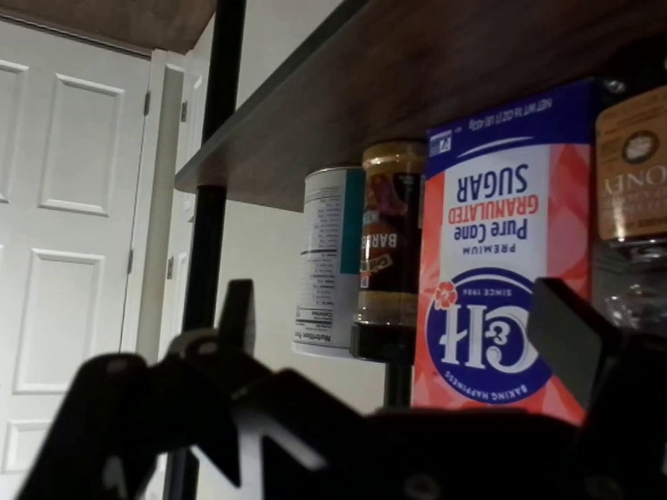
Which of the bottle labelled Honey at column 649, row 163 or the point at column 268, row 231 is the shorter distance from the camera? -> The bottle labelled Honey at column 649, row 163, I think.
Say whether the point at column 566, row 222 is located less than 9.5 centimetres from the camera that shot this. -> No.
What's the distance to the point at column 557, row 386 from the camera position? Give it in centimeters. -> 21.3 centimetres.
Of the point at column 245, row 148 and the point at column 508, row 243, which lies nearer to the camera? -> The point at column 508, row 243 is closer.
